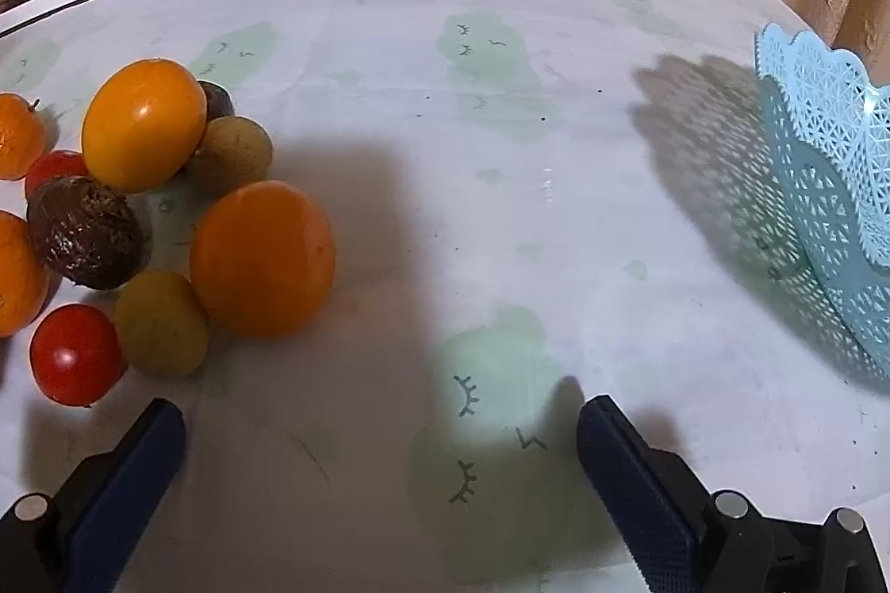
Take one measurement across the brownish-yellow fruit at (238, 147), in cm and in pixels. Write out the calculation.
True span ≈ 2.7 cm
Edge pixels: (214, 195), (252, 121)
Apparent span = √((252 − 214)² + (195 − 121)²) = 83 px
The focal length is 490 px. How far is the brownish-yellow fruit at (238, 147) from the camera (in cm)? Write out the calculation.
Distance = focal length × true span ÷ apparent span = 490 × 2.7 ÷ 83 = 15.9 cm
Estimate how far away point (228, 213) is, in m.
0.113
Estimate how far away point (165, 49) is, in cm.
22.7
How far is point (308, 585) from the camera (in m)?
0.091
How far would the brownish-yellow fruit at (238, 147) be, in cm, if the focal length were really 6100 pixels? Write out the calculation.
Distance = focal length × true span ÷ apparent span = 6100 × 2.7 ÷ 83 = 198.4 cm
